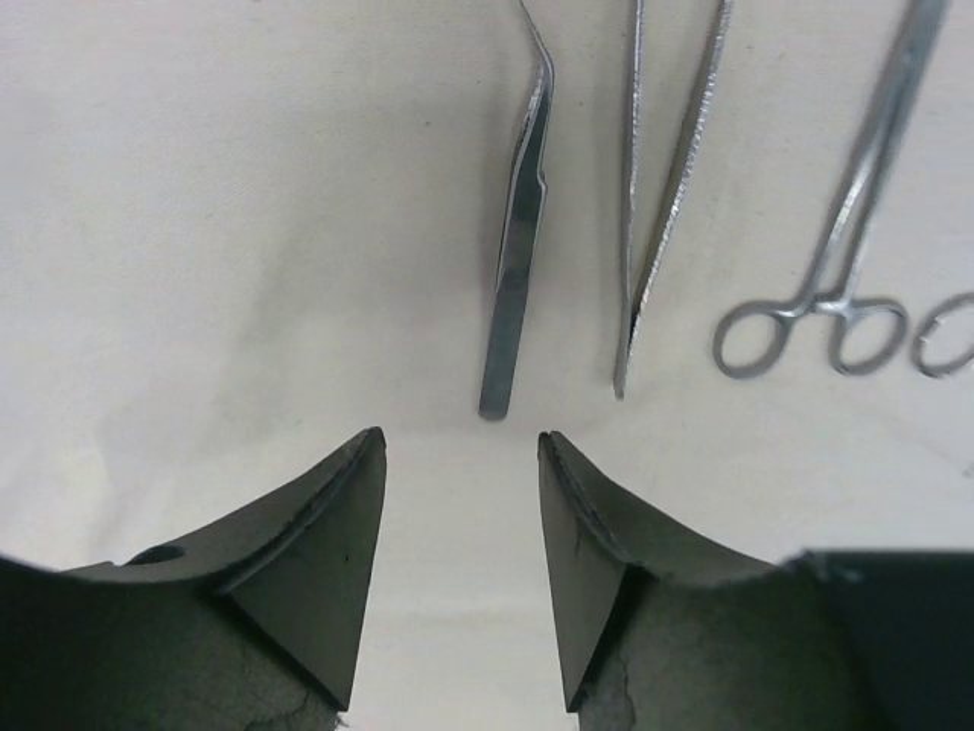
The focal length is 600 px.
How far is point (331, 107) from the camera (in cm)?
14.1
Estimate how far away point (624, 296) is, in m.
0.170
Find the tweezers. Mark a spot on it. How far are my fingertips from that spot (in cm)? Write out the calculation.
Where the fingertips would meet: pixel (463, 441), depth ≈ 14.9 cm
Tweezers: pixel (528, 189), depth ≈ 15.2 cm
Ahead = object depth − fingertip depth = 15.2 − 14.9 = 0.3 cm
Right of the fingertips ≈ 1.6 cm
Down from the fingertips ≈ -6.4 cm
Distance = √(ahead² + right² + down²) = √(0.3² + 1.6² + (-6.4)²) = 6.6 cm
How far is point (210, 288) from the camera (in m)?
0.168
